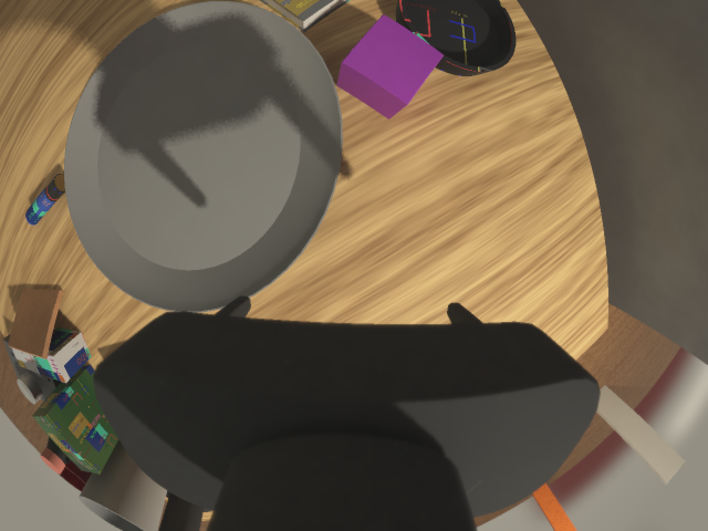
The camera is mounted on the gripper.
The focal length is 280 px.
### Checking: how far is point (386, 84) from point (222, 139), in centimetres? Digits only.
10.8

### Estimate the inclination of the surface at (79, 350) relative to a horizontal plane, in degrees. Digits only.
90

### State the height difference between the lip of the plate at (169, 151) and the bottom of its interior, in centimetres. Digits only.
1.8

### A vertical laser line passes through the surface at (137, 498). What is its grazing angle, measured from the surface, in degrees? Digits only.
2

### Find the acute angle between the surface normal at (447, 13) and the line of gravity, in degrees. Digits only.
0

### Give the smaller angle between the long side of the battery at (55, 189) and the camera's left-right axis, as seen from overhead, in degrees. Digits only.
20

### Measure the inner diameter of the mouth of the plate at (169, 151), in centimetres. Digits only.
21.5

